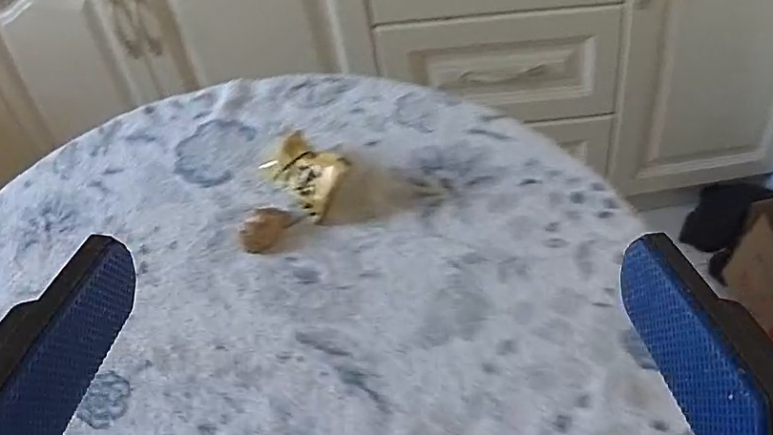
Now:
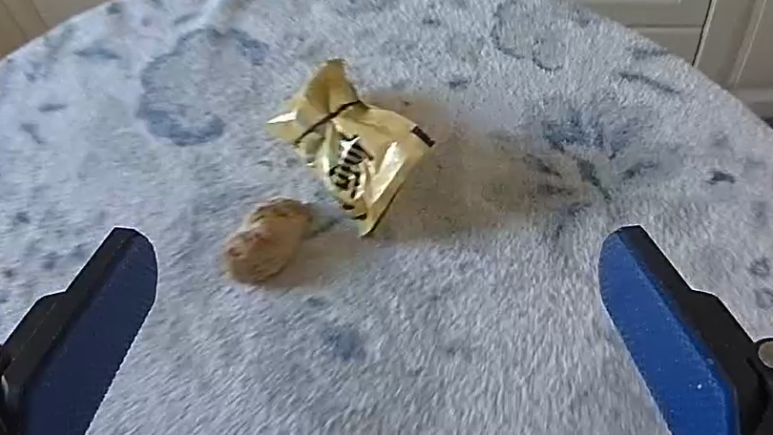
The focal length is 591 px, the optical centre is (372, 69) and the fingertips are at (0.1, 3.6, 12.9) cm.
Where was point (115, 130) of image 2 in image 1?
[160, 181]
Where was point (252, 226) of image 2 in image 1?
[252, 218]
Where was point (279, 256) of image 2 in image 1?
[269, 234]
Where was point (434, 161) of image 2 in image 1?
[358, 183]
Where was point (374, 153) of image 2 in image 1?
[321, 172]
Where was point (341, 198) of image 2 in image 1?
[303, 202]
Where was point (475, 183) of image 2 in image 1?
[380, 193]
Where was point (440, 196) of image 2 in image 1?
[360, 200]
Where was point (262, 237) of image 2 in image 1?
[259, 223]
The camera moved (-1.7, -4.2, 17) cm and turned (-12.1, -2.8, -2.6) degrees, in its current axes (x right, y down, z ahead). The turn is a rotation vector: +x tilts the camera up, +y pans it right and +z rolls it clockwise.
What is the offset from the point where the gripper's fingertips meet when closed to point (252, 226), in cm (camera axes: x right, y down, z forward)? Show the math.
Same point in image 1: (252, 218)
Lens distortion: small
With the camera's turn undone = (252, 218) rotated by (12.1, 2.8, 2.6) degrees = (281, 85)
Parallax in y = 85 - 226 = -141 px
Pixels from centre = 85 - 69 = 16 px
Depth = (focal length · move down - pixels from centre · move ahead) / parallax = (591 · (-4.2) - 16 · 17) / (-141) = (-2482.2 - 272) / (-141) = -2754.2 / (-141) = 19.5 cm
Right of the camera ≈ -4.1 cm
Down from the camera ≈ 5.4 cm
Offset = (right, down, depth) - fingertips = (-4.1, 5.4, 19.5) - (0.1, 3.6, 12.9) = (-4.2, 1.8, 6.6) cm
Between the fingers? no
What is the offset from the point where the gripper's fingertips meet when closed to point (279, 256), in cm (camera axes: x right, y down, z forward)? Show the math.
Same point in image 1: (269, 234)
Lens distortion: small
With the camera's turn undone = (269, 234) rotated by (12.1, 2.8, 2.6) degrees = (297, 101)
Parallax in y = 101 - 256 = -155 px
Pixels from centre = 101 - 69 = 32 px
Depth = (focal length · move down - pixels from centre · move ahead) / parallax = (591 · (-4.2) - 32 · 17) / (-155) = (-2482.2 - 544) / (-155) = -3026.2 / (-155) = 19.5 cm
Right of the camera ≈ -3.2 cm
Down from the camera ≈ 6.4 cm
Offset = (right, down, depth) - fingertips = (-3.2, 6.4, 19.5) - (0.1, 3.6, 12.9) = (-3.3, 2.8, 6.6) cm
Between the fingers? no
